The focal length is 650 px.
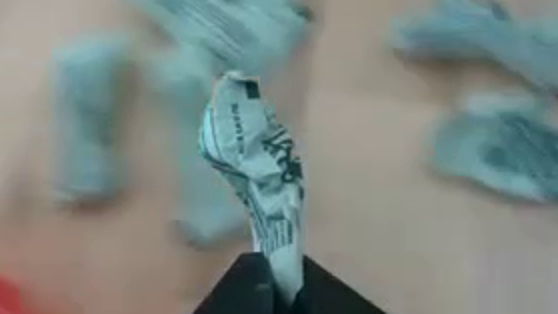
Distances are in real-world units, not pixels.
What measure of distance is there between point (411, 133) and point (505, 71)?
0.03 m

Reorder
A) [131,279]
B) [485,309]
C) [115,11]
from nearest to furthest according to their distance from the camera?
[485,309] < [131,279] < [115,11]

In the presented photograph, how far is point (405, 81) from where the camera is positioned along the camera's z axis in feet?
0.61

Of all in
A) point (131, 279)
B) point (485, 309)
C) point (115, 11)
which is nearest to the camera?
point (485, 309)

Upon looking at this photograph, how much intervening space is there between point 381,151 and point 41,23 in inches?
4.94

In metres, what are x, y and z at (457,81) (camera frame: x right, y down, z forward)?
(0.048, -0.021, 0.182)

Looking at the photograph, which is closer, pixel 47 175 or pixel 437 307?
pixel 437 307

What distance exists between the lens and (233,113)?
0.11m

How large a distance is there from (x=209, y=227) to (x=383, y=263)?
0.05m

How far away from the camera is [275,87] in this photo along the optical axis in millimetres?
192

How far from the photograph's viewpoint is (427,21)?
0.583ft

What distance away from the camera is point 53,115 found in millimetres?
205

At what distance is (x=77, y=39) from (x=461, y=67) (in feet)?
0.40

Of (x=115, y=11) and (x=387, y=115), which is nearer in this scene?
(x=387, y=115)

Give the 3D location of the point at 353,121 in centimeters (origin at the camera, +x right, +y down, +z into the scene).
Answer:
(2.0, -1.0, 18.4)

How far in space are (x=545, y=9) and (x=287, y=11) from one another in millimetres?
71

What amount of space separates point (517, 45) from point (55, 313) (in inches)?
5.71

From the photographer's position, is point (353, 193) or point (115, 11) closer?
point (353, 193)

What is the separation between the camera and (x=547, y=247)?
0.16 metres

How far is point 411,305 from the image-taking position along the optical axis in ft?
0.54

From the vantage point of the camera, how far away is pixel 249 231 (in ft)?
0.58

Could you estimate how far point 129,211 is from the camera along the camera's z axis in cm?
18.8

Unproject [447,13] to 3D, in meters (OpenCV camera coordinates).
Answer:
(0.044, -0.038, 0.176)
